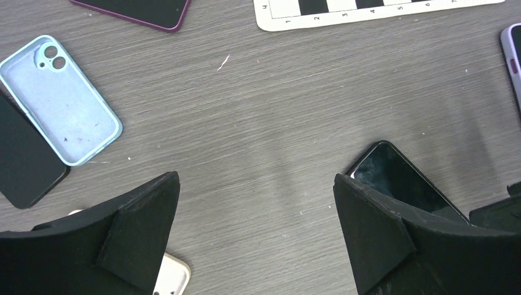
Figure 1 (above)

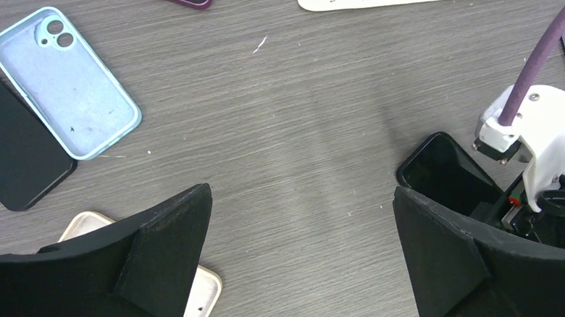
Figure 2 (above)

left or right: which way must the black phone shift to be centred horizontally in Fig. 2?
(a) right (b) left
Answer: a
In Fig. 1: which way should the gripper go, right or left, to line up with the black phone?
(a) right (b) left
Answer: b
